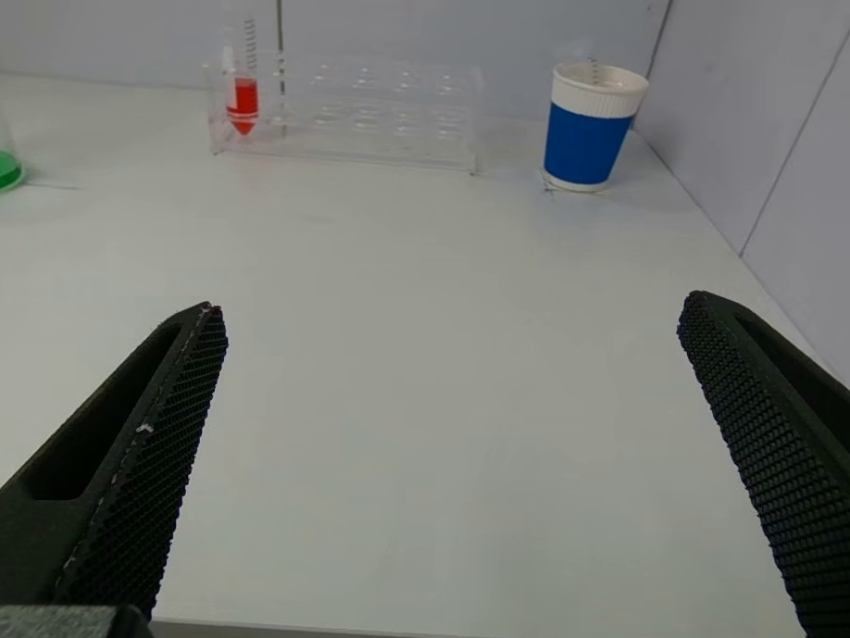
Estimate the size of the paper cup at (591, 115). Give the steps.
Actual size ≈ 11.1 cm
Endpoints: (573, 189), (604, 65)
Size in the image = √((604 − 573)² + (189 − 65)²) = 128 px
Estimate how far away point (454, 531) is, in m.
0.246
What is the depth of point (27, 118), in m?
0.565
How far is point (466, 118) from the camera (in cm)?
53.1
